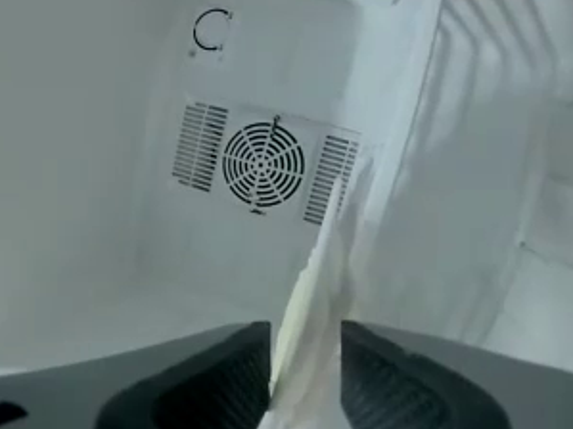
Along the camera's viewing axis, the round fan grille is 26.6 centimeters out.
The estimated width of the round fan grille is 7.8 centimeters.
